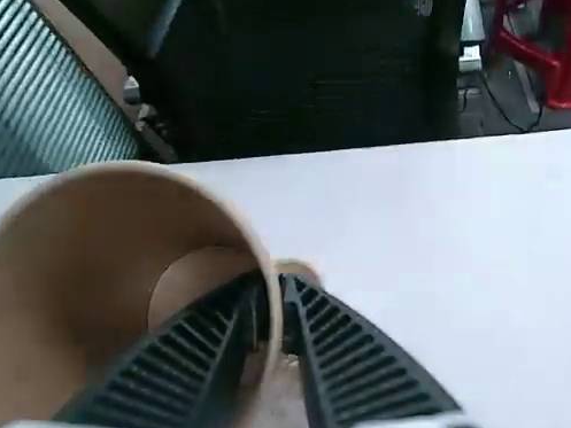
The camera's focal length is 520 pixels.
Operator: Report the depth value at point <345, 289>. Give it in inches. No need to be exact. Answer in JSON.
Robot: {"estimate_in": 15}
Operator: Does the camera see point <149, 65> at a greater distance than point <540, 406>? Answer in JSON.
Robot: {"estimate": true}
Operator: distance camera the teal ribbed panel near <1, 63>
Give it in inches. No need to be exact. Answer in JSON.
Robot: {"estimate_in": 33}
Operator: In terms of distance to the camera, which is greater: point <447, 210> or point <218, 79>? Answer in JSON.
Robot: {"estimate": "point <218, 79>"}
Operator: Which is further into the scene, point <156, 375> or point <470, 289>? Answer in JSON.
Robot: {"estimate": "point <470, 289>"}
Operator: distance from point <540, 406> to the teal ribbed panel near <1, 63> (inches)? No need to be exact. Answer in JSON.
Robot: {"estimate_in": 35}
